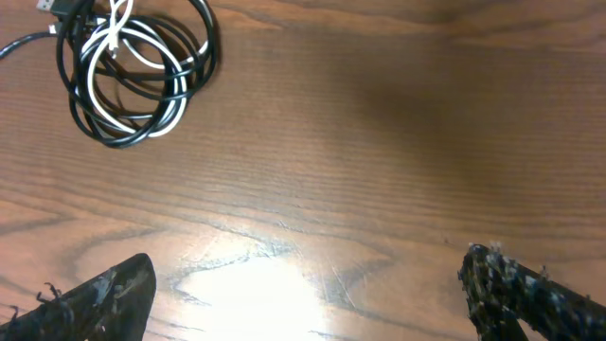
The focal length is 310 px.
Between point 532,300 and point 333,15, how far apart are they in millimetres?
245

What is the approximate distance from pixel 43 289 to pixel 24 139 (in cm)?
13.3

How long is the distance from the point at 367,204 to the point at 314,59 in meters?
0.127

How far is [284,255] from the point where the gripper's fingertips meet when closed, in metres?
0.162

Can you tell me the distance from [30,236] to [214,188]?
0.562ft

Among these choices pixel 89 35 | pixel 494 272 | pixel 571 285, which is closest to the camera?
pixel 494 272

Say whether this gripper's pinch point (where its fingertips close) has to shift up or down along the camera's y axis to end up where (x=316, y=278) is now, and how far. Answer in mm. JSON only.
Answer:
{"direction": "down", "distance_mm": 54}

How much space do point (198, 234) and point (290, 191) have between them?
0.085 m

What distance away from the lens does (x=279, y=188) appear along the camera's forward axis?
0.254 m

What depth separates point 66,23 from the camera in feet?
0.814

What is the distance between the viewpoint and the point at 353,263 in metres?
0.248

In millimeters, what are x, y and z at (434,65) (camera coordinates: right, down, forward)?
(108, -84, 247)

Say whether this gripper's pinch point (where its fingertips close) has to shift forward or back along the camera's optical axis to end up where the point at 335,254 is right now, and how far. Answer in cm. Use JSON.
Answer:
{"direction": "forward", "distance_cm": 15.4}

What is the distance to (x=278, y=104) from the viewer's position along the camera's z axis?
255mm

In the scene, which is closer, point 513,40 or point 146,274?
point 146,274

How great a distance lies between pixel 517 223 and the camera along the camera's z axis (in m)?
0.240

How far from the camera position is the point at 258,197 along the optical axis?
0.255 meters

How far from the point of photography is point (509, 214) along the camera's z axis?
9.46 inches

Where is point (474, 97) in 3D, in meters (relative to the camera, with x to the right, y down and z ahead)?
(0.140, -0.058, 0.244)

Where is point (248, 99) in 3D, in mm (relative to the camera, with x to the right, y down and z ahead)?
(-43, -58, 257)

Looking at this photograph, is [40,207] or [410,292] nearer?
[410,292]

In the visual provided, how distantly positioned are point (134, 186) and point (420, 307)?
0.257 meters

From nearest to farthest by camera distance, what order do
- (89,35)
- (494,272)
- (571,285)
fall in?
(494,272) < (571,285) < (89,35)

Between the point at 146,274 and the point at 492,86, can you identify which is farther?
the point at 492,86

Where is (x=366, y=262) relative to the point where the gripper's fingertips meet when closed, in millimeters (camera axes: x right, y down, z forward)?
(54, 41, 152)

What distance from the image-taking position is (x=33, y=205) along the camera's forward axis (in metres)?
0.268

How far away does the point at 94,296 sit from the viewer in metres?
0.069
